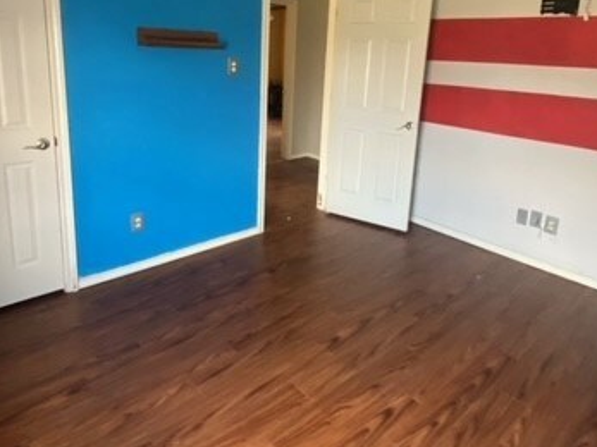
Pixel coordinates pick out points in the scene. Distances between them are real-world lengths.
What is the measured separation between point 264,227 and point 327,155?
863mm

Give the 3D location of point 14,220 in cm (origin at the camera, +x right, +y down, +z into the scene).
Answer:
(-146, -3, 228)

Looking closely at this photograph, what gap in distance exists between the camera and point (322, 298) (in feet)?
8.92

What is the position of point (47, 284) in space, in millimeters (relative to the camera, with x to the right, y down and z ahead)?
(-1389, 312, 2519)

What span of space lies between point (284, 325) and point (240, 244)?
1.02m

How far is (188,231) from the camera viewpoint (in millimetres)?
3086

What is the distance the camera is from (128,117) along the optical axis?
2501mm

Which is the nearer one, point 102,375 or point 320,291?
point 102,375

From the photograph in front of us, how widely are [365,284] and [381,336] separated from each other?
1.65ft

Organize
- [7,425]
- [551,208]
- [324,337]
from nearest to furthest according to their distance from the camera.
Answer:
[7,425] → [324,337] → [551,208]

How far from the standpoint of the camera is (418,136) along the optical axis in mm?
3563

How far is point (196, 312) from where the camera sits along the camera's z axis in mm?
2520

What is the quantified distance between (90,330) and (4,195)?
2.64ft

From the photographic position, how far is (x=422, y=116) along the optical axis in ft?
11.7

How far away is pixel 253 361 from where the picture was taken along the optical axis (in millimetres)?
2189

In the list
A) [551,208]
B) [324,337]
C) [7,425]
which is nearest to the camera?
[7,425]

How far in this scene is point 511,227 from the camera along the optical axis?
129 inches

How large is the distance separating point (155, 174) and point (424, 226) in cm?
223

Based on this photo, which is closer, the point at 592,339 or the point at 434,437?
the point at 434,437

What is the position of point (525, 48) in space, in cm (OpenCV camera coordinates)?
(153, -119, 287)

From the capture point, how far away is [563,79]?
2.76m

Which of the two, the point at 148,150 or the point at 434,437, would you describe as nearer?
the point at 434,437

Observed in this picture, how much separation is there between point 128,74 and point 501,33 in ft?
8.19
